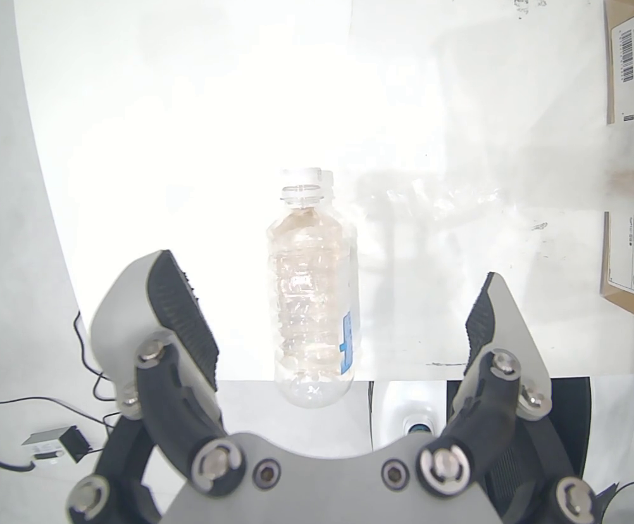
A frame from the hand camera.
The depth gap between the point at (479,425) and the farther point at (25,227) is 90.6 cm.
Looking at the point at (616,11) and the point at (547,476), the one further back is the point at (616,11).
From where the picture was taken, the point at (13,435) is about 119.8 cm away.
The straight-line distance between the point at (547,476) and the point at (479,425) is 2.0 cm.
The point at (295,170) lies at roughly 22.3 cm from the camera.
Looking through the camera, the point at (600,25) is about 19.4 cm away.
